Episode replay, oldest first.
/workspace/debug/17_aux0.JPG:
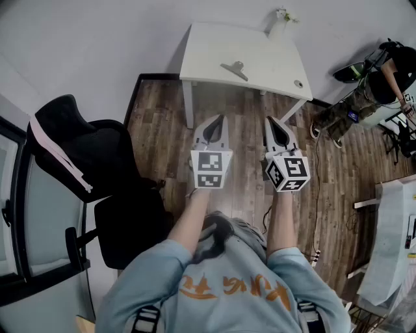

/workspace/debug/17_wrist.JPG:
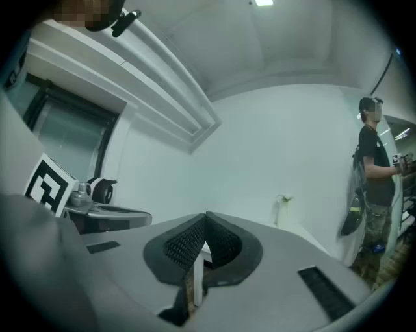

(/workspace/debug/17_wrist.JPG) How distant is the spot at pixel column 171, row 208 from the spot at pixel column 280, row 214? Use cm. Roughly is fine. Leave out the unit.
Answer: 117
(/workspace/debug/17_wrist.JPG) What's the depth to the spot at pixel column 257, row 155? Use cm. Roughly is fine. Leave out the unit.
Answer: 102
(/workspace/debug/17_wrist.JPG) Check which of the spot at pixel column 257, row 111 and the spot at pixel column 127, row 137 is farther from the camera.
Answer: spot at pixel column 257, row 111
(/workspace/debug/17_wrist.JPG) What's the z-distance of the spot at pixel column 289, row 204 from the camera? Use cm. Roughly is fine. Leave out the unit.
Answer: 74
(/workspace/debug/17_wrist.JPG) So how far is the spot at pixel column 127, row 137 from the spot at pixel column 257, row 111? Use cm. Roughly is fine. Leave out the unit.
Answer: 154
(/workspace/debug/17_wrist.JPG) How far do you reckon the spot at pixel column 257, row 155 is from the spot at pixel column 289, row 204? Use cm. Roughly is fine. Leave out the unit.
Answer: 61
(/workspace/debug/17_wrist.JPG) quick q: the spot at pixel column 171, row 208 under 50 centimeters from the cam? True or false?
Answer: False.
